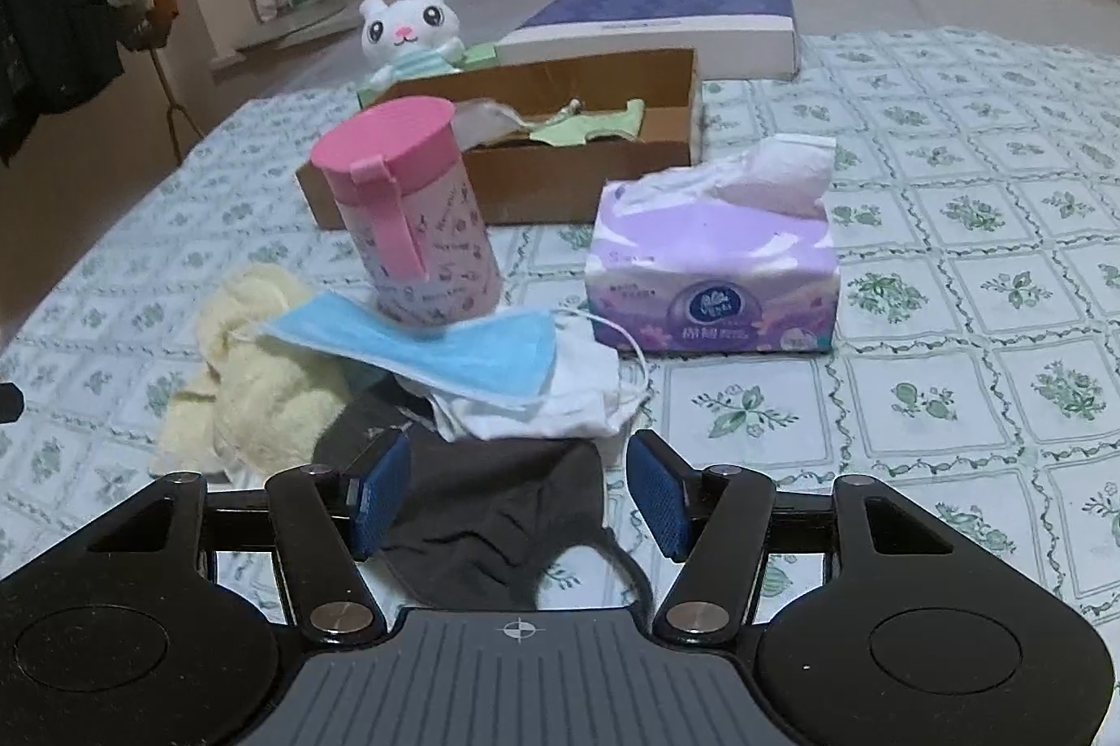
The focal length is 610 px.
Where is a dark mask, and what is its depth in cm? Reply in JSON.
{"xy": [495, 515], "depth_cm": 24.9}
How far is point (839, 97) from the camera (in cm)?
53.4
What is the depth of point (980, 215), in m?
0.357
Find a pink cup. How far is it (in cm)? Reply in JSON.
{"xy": [409, 213], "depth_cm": 34.3}
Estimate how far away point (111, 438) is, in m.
0.380
